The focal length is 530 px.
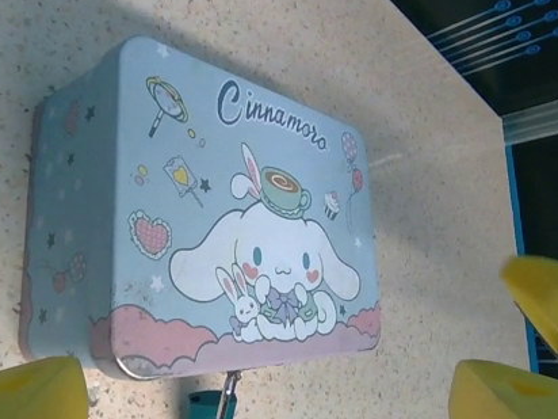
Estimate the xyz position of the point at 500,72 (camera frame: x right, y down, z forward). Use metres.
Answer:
(0.315, -0.195, 0.753)

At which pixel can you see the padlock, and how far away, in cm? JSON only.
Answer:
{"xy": [209, 416], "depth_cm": 26.4}

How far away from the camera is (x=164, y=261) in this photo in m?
0.192

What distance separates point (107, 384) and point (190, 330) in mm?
80

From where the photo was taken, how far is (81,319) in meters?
0.184

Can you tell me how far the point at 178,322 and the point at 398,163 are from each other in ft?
1.242

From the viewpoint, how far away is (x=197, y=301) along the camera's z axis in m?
0.200

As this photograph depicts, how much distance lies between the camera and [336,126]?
29.9 centimetres

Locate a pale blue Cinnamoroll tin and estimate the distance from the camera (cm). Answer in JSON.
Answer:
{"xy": [206, 233], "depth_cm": 20.9}

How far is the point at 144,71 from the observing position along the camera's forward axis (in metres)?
0.199

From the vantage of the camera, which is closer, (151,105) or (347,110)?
(151,105)

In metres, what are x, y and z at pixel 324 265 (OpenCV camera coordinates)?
(0.023, 0.028, 0.269)

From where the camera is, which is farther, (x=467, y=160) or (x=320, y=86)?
(x=467, y=160)

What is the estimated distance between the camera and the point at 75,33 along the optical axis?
0.266 m

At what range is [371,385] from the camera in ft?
1.370

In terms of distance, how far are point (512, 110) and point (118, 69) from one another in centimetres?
79.3

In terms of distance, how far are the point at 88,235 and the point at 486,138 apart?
68.4 centimetres

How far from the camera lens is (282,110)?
263 mm

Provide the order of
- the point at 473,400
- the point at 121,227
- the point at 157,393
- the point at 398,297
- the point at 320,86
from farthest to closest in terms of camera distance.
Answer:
the point at 398,297 → the point at 320,86 → the point at 157,393 → the point at 121,227 → the point at 473,400
